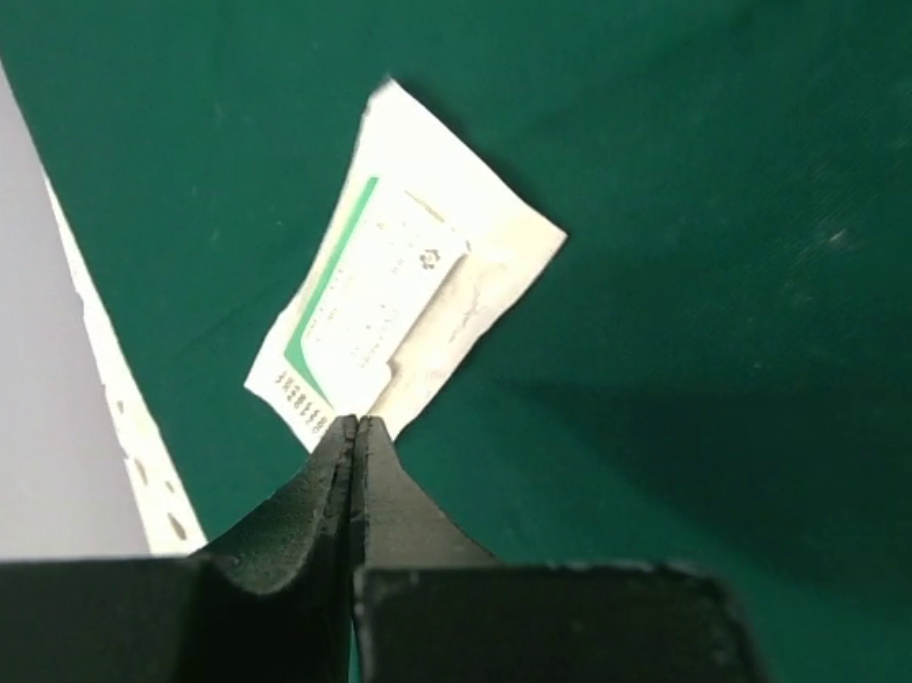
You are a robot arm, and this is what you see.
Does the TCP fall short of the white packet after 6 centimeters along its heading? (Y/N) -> N.
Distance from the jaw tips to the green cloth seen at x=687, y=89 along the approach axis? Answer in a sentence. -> Only counting the approach direction, the green cloth is forward of the fingertip plane by 2.1 centimeters.
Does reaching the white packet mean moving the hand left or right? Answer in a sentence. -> In the photo, the white packet is found to the right of the gripper.
